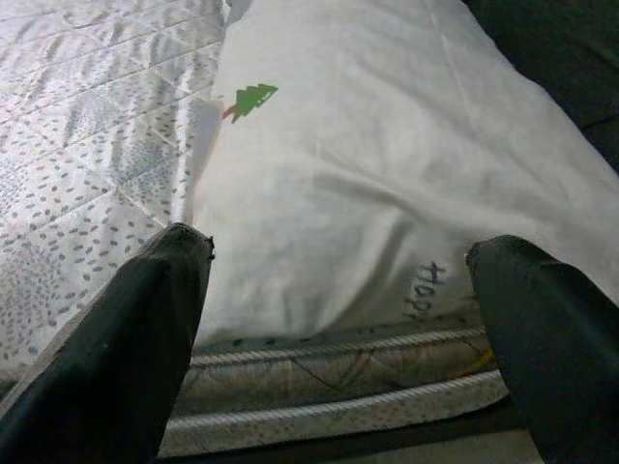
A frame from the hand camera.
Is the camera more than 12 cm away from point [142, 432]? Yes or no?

No.

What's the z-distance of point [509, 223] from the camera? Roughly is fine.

25 cm.

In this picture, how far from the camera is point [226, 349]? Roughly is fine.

32 cm.

